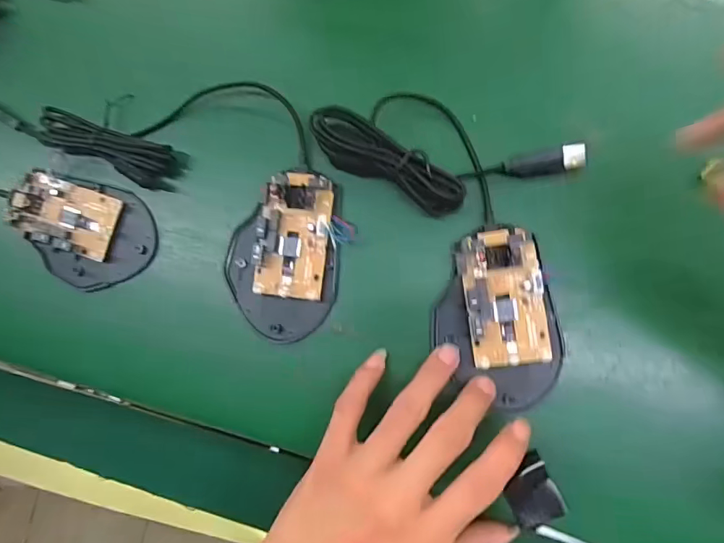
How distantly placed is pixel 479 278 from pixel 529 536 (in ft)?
0.513

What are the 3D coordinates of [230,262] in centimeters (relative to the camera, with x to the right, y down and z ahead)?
(-8.7, -0.5, 30.8)

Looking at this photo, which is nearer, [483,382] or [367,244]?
[483,382]

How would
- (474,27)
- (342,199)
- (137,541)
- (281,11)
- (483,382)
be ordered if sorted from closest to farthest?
(483,382)
(342,199)
(281,11)
(474,27)
(137,541)

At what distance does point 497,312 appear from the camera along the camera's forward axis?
0.929 ft

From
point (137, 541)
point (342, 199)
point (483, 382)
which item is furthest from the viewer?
point (137, 541)

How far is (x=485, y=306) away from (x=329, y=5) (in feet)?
1.926

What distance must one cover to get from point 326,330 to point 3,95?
1.088 feet

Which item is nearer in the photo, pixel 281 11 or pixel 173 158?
pixel 173 158

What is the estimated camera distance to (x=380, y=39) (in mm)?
739

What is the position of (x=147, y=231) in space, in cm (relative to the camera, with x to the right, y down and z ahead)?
(-14.5, -2.6, 31.6)

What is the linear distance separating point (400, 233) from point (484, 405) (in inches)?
4.74

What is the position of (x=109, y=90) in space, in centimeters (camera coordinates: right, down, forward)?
(-25.6, -18.3, 48.3)

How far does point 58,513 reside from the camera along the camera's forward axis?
1.074m

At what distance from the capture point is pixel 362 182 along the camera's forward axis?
1.016ft

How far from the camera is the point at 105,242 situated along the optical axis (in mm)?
313

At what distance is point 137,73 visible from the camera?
0.518 meters

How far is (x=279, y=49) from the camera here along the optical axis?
2.239ft

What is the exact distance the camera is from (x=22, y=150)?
39.8 cm

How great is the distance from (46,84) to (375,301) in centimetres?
34.8

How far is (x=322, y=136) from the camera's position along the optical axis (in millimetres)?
295

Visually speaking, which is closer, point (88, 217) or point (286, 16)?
point (88, 217)

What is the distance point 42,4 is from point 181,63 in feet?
0.593
